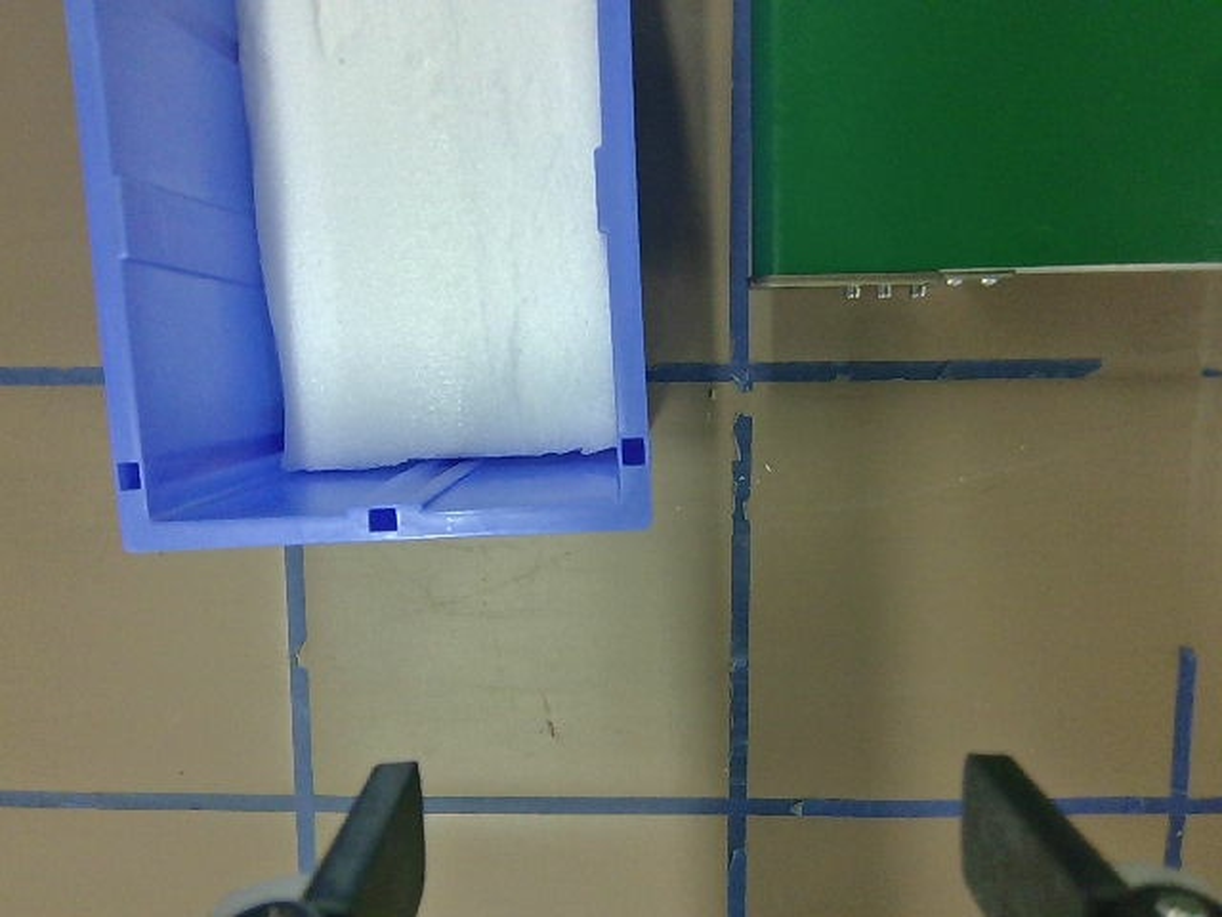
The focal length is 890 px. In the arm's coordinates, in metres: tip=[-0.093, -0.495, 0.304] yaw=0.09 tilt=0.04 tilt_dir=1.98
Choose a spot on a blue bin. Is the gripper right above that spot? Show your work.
Blue bin: pixel (188, 348)
Going straight down, the gripper lands at: (653, 529)
Offset right in the picture ≈ -0.190 m
Offset up in the picture ≈ 0.092 m
Picture right, in the arm's axes = (cos(yaw), sin(yaw)) = (cos(0.09), sin(0.09)) = (0.996, 0.090)
Picture up, in the arm's axes = (-sin(yaw), cos(yaw)) = (-0.090, 0.996)
Move = offset right × picture right + offset up × picture up = -0.190 × (0.996, 0.090) + 0.092 × (-0.090, 0.996) = (-0.198, 0.075) m
Goal = tip + move = (-0.093, -0.495) + (-0.198, 0.075) = (-0.291, -0.420) m
Length of the move = √((-0.198)² + 0.075²) = 0.212 m
Lined up (within 0.02 m)? 0.212 ≥ 0.02, so no
